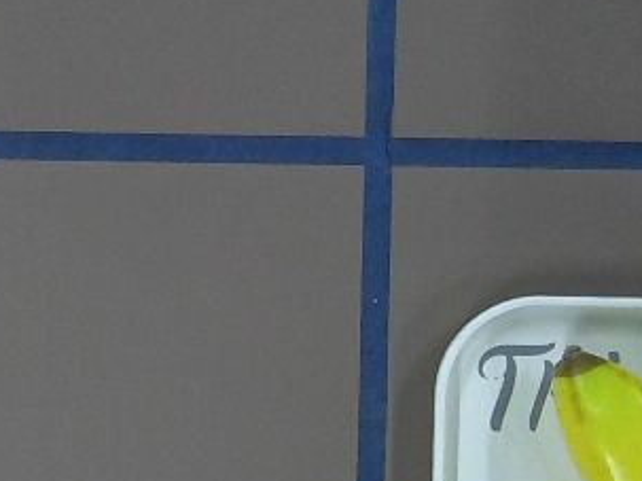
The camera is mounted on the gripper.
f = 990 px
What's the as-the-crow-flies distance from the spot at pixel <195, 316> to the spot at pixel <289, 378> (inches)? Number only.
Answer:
1.6
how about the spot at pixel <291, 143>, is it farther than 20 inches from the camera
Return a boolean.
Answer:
false
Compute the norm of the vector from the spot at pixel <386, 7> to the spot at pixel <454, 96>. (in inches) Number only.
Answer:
1.5
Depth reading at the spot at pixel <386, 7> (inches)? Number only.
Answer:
14.0
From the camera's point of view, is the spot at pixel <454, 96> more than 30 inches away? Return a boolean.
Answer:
false
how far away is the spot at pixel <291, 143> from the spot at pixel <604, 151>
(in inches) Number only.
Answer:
4.3
